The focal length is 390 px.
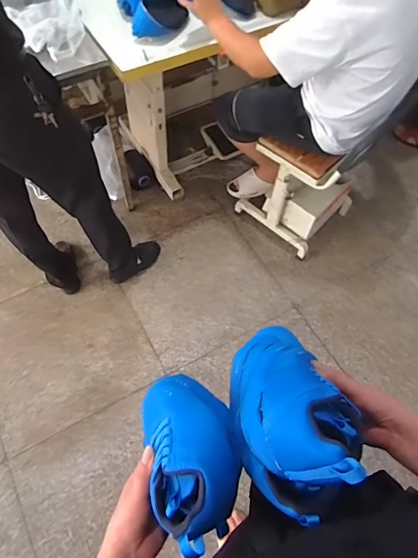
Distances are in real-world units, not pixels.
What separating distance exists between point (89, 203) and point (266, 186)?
0.810 m

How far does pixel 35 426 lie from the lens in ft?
4.519

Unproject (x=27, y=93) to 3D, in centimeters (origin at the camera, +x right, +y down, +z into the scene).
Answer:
(-41.9, -42.8, 89.7)

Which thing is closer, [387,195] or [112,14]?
[112,14]

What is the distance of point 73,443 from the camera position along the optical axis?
1346 mm

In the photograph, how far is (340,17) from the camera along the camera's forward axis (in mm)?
994

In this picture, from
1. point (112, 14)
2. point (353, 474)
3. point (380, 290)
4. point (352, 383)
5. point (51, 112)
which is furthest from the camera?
point (380, 290)

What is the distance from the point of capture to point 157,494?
396 mm

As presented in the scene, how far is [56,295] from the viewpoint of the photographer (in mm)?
1614

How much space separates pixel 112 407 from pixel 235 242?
2.880ft

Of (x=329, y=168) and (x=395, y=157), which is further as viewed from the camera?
(x=395, y=157)

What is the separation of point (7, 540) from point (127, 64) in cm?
155.9

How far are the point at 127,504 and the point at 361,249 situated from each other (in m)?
1.627

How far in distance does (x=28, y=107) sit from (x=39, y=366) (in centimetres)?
95.1

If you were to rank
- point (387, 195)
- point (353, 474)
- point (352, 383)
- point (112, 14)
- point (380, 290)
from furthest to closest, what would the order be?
point (387, 195), point (380, 290), point (112, 14), point (352, 383), point (353, 474)

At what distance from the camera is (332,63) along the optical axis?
3.456 feet

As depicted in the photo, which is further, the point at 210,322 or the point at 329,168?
the point at 210,322

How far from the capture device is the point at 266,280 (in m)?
1.700

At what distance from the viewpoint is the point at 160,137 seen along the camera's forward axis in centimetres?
170.0

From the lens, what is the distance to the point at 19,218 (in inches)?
49.60

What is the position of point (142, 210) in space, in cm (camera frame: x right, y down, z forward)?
(-31.9, -32.4, 184.8)

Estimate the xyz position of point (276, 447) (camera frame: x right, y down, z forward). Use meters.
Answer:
(0.060, 0.149, 0.344)

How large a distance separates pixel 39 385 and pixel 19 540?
1.576ft
